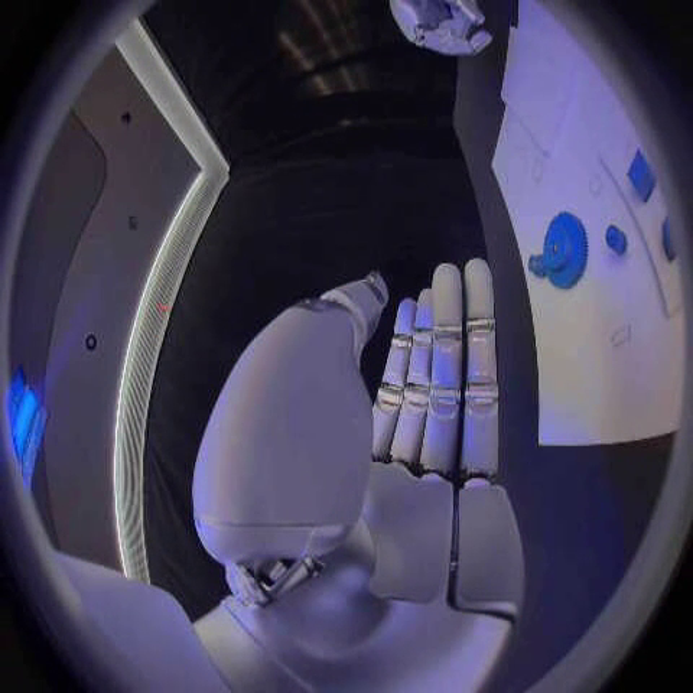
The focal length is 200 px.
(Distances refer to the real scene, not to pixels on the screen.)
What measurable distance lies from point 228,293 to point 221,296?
0.06 metres

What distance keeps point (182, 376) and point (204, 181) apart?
124.6cm

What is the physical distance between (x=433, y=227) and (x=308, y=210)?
1.940 feet

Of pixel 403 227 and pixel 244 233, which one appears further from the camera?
pixel 244 233

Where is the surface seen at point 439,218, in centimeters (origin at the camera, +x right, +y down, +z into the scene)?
(34.5, -39.5, 63.8)

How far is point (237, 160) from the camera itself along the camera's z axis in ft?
3.95

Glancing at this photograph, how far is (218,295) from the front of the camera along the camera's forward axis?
94.7 centimetres

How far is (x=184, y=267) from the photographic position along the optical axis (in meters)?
1.18

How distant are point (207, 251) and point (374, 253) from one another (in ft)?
3.89

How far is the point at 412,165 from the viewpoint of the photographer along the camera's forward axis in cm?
74.3

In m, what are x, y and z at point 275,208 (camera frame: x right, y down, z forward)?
(-0.413, -0.624, 0.945)

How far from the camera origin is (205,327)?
3.063 feet

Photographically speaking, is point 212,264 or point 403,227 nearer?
point 403,227

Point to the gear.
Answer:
[560,250]

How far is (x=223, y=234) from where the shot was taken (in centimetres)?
107.0

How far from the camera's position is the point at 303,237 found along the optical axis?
82.7 centimetres

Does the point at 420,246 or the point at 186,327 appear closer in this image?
the point at 420,246

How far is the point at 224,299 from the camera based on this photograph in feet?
3.02
